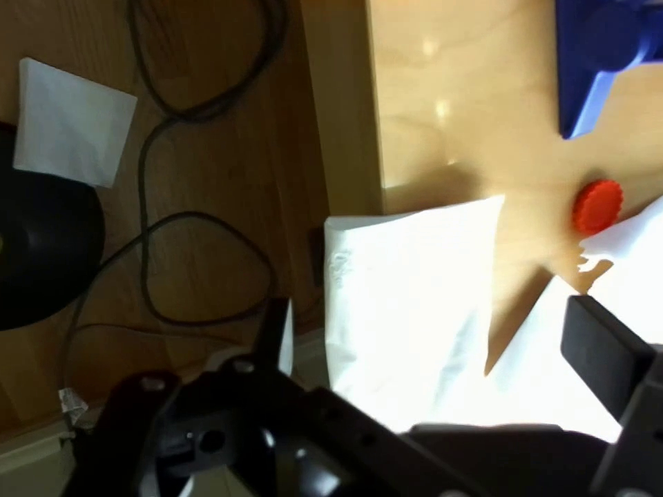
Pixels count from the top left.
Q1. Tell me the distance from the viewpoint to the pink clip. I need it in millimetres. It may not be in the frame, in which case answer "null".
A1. null

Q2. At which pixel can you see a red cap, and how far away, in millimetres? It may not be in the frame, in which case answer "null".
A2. <599, 206>, 277 millimetres

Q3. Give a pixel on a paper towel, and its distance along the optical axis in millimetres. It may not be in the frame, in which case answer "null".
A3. <408, 304>, 244 millimetres

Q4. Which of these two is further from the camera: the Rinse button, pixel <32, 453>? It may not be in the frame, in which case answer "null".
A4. null

